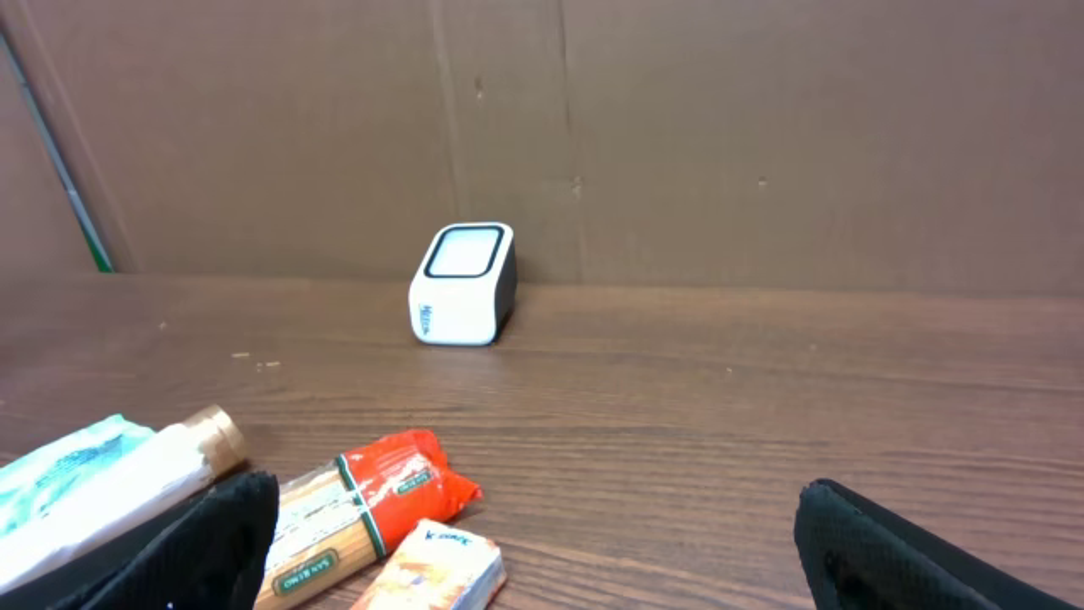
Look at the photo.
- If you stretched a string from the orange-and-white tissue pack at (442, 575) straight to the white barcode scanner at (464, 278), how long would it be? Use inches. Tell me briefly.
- Close to 12.3 inches.
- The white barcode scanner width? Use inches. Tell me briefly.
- Probably around 4.2 inches.
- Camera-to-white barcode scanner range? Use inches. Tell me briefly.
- About 21.2 inches.
